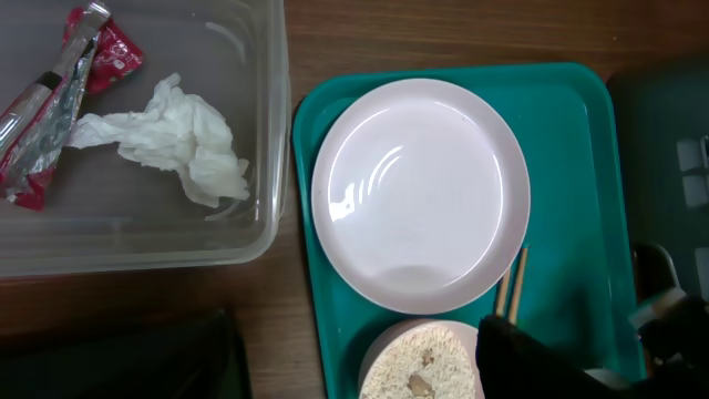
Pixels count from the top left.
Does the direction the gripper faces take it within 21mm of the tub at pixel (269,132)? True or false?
False
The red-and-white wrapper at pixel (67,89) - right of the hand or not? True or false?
False
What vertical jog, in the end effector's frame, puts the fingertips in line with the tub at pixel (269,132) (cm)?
Up: 2.3cm
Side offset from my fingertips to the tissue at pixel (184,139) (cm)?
Left: 10.8cm
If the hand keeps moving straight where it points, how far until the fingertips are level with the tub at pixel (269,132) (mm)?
107mm
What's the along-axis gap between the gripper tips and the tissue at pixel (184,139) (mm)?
149mm
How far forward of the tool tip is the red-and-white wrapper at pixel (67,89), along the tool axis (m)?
0.148m
